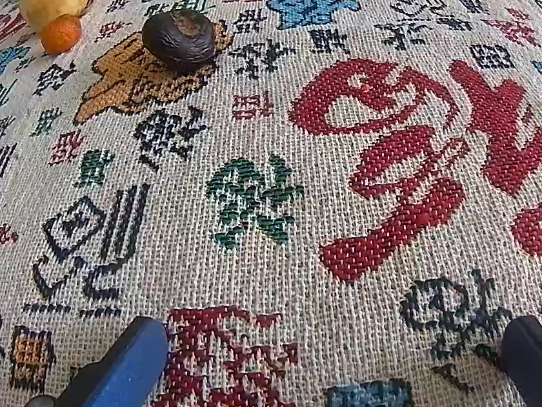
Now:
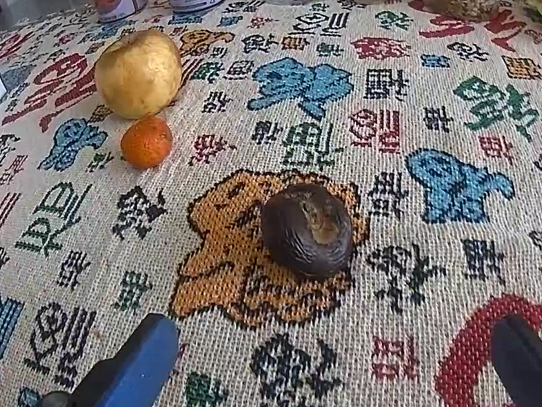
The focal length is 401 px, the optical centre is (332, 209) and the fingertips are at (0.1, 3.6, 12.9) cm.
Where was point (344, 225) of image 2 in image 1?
[206, 27]
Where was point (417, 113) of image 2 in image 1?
out of view
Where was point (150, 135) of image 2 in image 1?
[63, 23]
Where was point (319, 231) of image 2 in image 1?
[185, 28]
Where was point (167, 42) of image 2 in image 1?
out of view
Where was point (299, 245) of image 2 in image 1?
[168, 38]
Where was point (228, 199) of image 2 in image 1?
[124, 49]
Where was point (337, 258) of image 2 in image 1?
[199, 45]
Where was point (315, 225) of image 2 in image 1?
[182, 25]
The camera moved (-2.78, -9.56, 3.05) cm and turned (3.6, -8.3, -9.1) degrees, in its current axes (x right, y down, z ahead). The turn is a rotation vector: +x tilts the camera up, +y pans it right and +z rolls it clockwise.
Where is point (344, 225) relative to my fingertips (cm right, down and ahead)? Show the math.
In image 1: (206, 27)
Lens distortion: too large to triangulate
Depth ≈ 16.5 cm
Right of the camera = (x − centre x) × depth ÷ focal length = (344 − 332) × 16.5 ÷ 401 = 0.5 cm
Down from the camera = (y − centre y) × depth ÷ focal length = (225 − 209) × 16.5 ÷ 401 = 0.7 cm
From the fingertips = (right, down, depth) − fingertips = (0.5, 0.7, 16.5) − (0.1, 3.6, 12.9) = (0.4, -2.9, 3.6) cm
Between the fingers? no
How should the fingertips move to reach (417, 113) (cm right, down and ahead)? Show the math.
In image 1: out of view, so can't triangulate
Depth ≈ 24.1 cm
Right of the camera ≈ 5.3 cm
Down from the camera ≈ -6.0 cm
From the fingertips = (right, down, depth) − fingertips = (5.3, -6.0, 24.1) − (0.1, 3.6, 12.9) = (5.2, -9.6, 11.2) cm
Between the fingers? no
